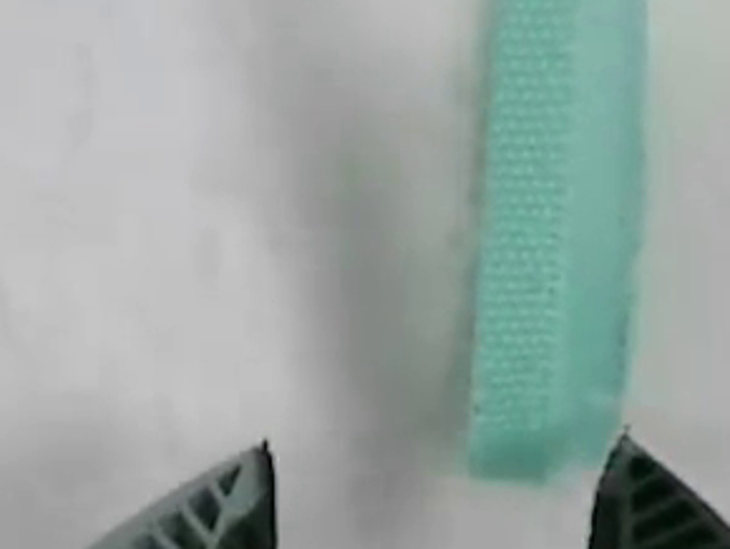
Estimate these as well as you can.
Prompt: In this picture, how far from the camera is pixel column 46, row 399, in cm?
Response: 18.1

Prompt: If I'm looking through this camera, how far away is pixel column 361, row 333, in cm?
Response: 17.9

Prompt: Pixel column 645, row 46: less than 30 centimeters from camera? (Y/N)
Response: Y

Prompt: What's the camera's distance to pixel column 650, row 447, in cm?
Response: 17.1

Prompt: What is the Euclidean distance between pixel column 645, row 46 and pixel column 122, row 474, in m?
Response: 0.109

